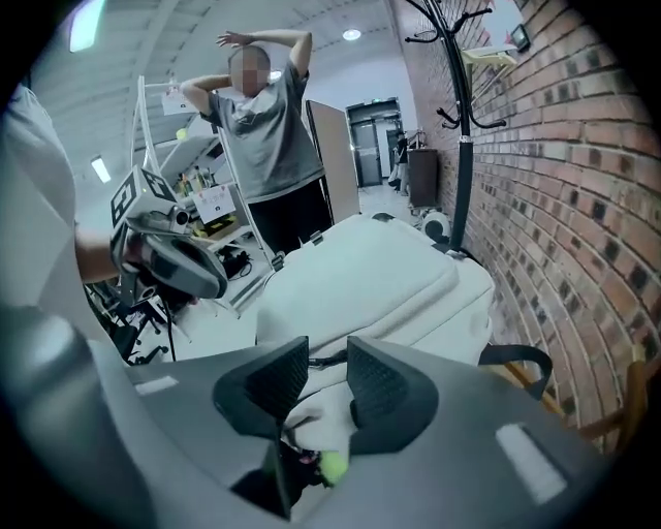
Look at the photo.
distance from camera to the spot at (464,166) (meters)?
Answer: 0.368m.
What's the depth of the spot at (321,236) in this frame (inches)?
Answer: 14.8in.
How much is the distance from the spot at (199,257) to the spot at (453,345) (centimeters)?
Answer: 27.6cm.
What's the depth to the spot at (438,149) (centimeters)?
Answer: 172.5cm.
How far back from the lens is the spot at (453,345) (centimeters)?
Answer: 9.1cm.
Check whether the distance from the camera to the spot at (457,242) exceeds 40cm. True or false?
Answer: True.
